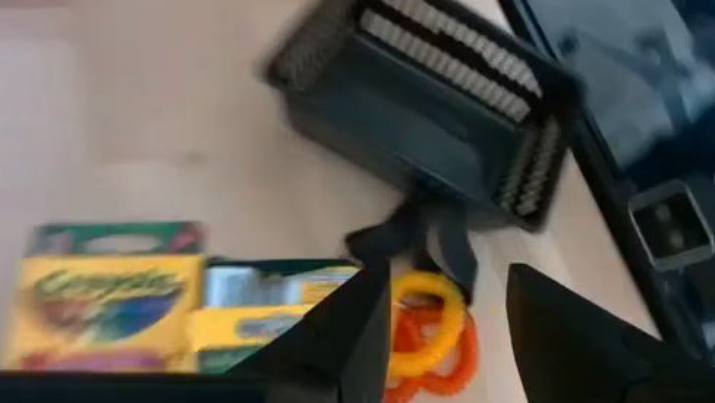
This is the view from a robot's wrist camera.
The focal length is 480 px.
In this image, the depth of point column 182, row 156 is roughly 10.6 inches.
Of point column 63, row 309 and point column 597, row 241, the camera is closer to point column 63, row 309.
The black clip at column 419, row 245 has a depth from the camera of 9.7 inches.
